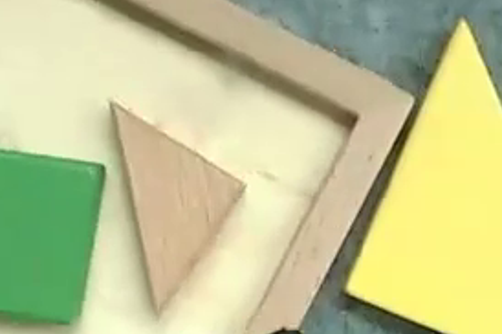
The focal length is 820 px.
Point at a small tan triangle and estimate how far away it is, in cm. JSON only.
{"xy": [184, 199], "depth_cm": 17.8}
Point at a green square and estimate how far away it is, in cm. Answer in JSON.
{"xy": [6, 224], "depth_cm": 17.3}
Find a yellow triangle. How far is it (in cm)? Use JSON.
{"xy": [462, 257], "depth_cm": 18.4}
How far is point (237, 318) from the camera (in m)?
0.184
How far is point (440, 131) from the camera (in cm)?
18.5
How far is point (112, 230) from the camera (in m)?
0.183
